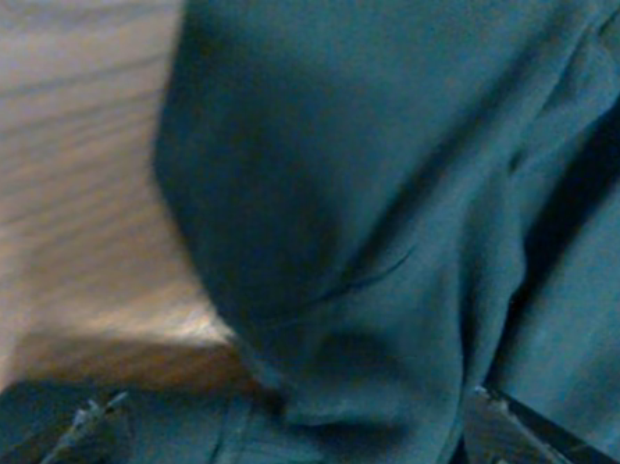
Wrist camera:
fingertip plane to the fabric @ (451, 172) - 3.3 in
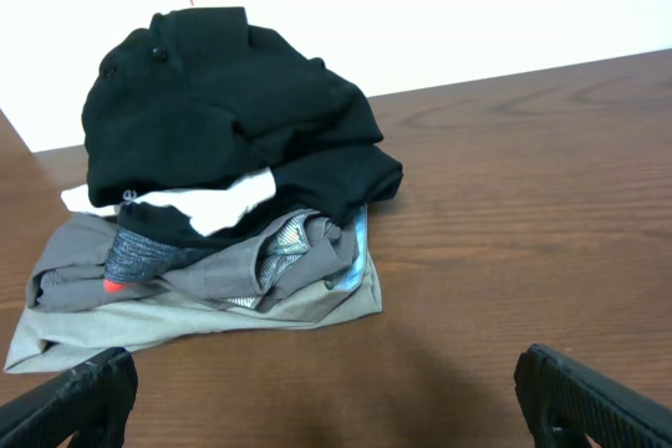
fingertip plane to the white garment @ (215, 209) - 6.2 in
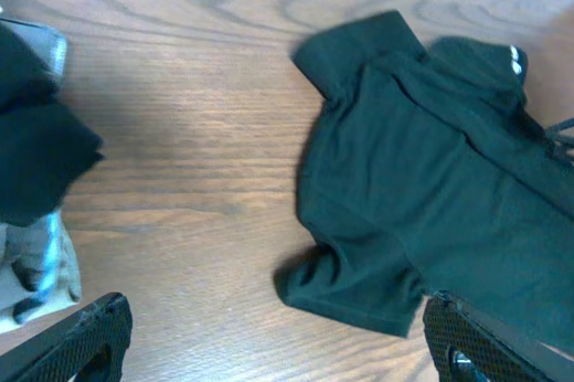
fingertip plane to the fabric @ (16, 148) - 5.2 in
